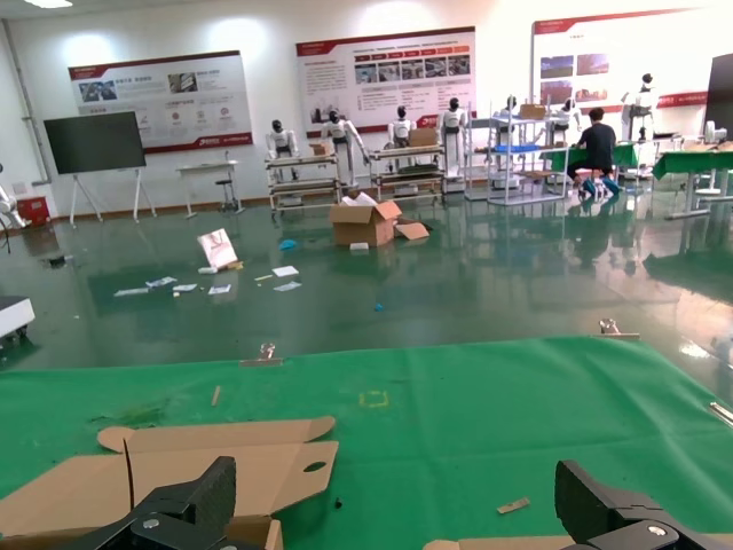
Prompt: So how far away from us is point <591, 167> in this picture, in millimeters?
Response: It's about 5841 mm away.

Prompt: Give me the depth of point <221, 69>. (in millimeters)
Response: Around 6661 mm.

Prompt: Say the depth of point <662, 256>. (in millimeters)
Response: Somewhere near 3789 mm.

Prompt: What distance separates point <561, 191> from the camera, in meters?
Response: 6.394 m, roughly.

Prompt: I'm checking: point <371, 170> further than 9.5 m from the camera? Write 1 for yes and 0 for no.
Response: 0

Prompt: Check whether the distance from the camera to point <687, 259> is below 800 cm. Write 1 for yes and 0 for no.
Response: 1

